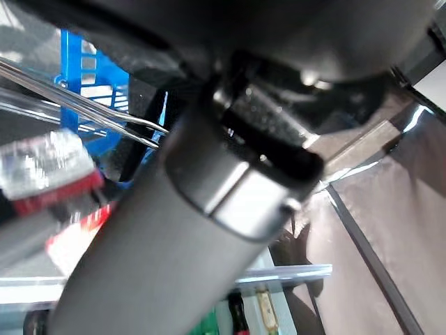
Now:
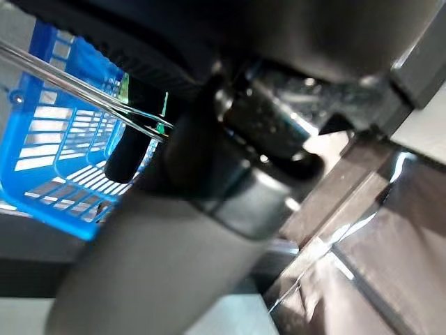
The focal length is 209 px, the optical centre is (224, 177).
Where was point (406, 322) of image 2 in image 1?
[374, 250]
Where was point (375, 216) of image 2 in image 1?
[378, 163]
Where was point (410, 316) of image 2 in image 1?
[378, 246]
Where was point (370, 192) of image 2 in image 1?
[378, 139]
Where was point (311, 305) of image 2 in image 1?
[299, 227]
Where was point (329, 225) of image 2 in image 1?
[330, 165]
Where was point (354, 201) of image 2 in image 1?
[360, 146]
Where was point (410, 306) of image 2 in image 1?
[380, 239]
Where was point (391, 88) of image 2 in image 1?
[425, 34]
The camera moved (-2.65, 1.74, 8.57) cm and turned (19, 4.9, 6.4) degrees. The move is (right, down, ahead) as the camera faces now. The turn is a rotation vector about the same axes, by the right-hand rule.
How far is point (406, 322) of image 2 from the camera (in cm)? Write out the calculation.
In image 1: (374, 250)
Lens distortion: too large to triangulate
Estimated depth ≈ 68.2 cm
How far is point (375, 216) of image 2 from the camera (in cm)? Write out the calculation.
In image 1: (378, 163)
Lens distortion: small
With the camera's turn undone = (378, 163) rotated by (-19, -4.9, -6.4) degrees = (356, 216)
Shift in x = 356 − 375 = -19 px
Pixels from centre = 356 − 224 = 132 px
Depth = (focal length × move right − pixels from centre × move ahead) / shift = (209 × (-2.65) − 132 × 8.57) / (-19) = (-553.85 − 1131.24) / (-19) = -1685.09 / (-19) = 88.7 cm
